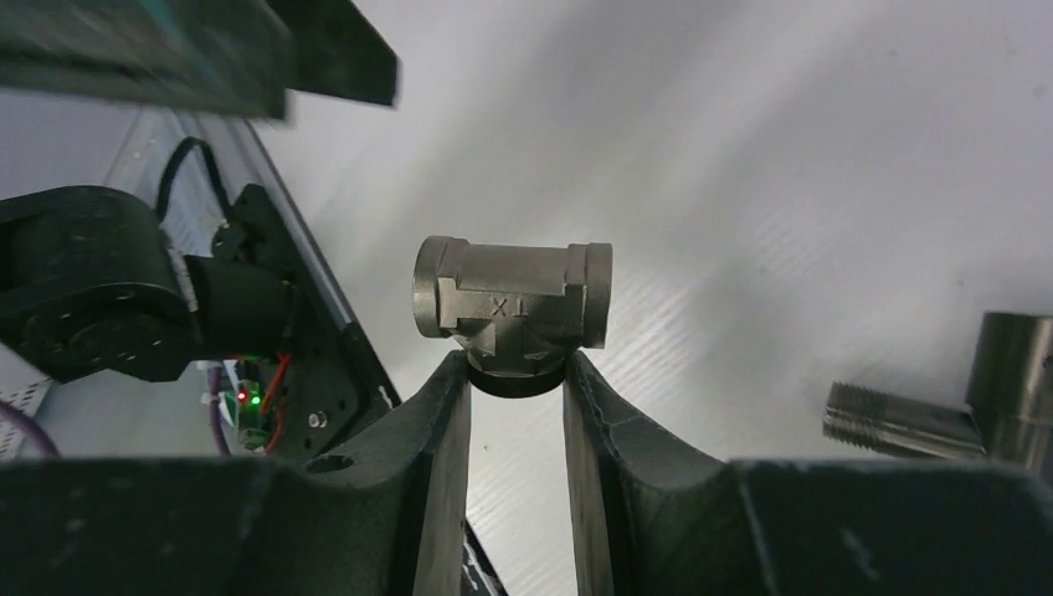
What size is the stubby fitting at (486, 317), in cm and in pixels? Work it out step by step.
True size ≈ 4.5 cm
Edge pixels: (414, 314), (606, 322)
Size in the image = √((606 − 414)² + (322 − 314)²) = 192 px
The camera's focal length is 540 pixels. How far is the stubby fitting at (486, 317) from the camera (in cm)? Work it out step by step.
Depth = focal length × true size / size in the image = 540 × 4.5 / 192 = 12.7 cm
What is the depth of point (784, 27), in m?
0.206
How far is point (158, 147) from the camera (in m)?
0.477
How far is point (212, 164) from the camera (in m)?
0.421
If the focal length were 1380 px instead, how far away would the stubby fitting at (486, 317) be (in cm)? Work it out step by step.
Depth = focal length × true size / size in the image = 1380 × 4.5 / 192 = 32.3 cm
